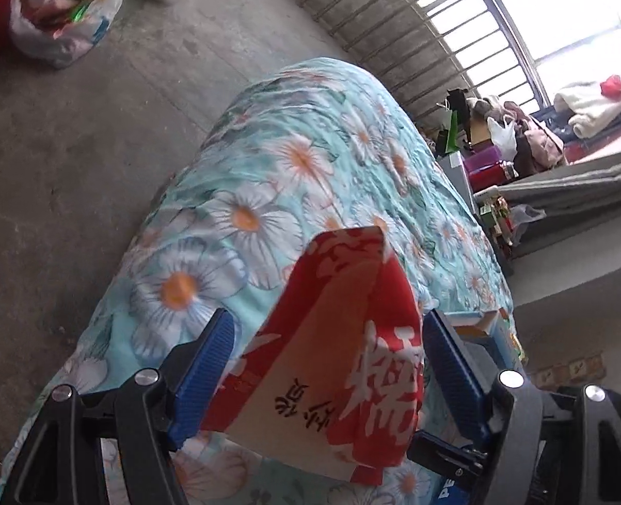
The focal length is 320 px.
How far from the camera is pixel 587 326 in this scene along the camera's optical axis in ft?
4.444

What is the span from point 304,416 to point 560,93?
2475 millimetres

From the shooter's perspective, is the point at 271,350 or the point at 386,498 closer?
the point at 271,350

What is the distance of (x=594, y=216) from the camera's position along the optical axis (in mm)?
1142

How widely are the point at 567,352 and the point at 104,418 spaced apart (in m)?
2.189

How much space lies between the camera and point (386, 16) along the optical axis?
161.3 centimetres

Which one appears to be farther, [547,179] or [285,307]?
[547,179]

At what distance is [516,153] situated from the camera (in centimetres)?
140.4

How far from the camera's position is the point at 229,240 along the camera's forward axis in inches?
6.64

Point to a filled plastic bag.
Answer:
(61, 13)

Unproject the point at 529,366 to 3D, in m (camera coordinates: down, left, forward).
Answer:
(0.745, -1.369, 1.565)

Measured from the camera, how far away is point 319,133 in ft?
0.851

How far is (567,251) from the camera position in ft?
4.043

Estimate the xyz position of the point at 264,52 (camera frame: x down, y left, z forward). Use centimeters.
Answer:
(-85.7, 21.2, 116.9)

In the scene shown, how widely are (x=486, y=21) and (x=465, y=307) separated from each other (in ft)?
6.972

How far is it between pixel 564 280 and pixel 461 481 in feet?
5.060

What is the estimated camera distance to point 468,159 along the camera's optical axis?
1.175m

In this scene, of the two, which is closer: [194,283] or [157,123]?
[194,283]
